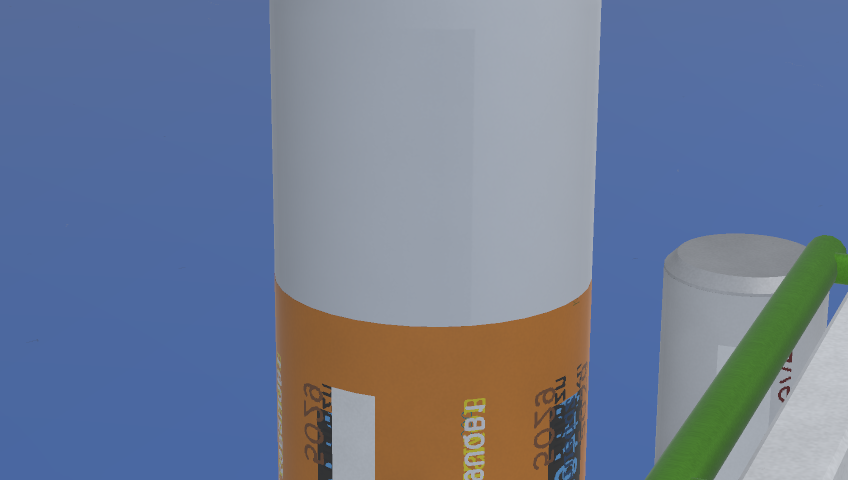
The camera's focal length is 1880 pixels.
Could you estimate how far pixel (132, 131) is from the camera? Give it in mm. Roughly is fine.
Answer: Around 1279mm.
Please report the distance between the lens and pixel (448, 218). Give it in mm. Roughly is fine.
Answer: Around 472mm.
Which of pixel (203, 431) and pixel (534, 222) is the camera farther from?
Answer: Pixel (203, 431).
